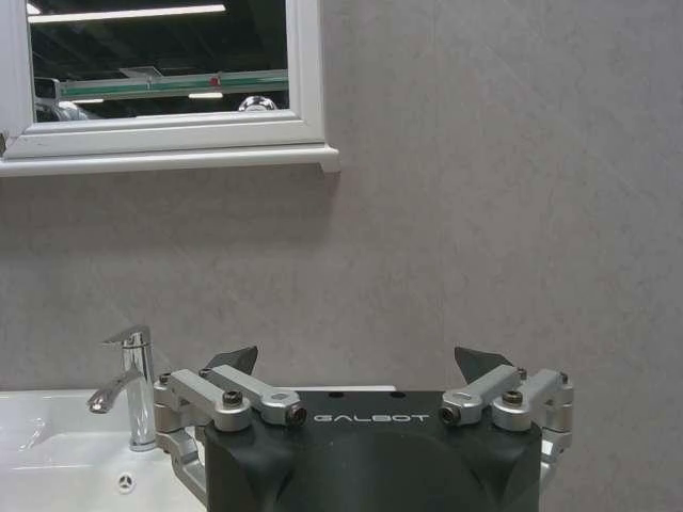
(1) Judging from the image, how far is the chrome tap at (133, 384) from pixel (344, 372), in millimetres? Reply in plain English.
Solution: In the real scene, the chrome tap at (133, 384) and pixel (344, 372) are separated by 330 millimetres, point to point.
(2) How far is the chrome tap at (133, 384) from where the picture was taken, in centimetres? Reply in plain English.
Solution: Looking through the camera, the chrome tap at (133, 384) is about 63.2 centimetres away.
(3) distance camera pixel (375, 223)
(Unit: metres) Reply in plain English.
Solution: Relative to the camera, pixel (375, 223) sits at a depth of 0.696 metres.
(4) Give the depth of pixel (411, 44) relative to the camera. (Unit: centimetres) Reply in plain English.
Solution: From the lens, pixel (411, 44) is about 68.2 centimetres away.
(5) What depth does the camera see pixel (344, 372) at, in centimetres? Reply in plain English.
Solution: Pixel (344, 372) sits 70.8 centimetres from the camera.
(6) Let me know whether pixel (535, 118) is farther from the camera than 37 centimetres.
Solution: yes
